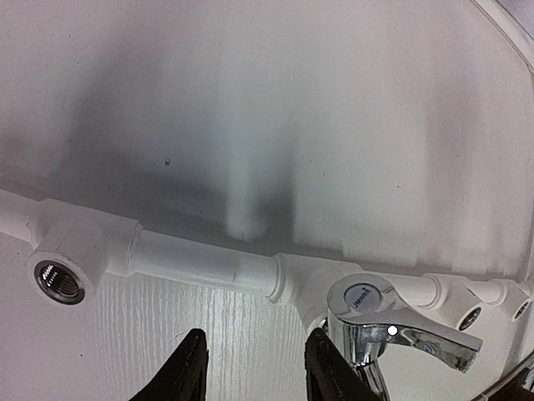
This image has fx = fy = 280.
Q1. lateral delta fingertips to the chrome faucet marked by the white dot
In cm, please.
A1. right: 4.9 centimetres

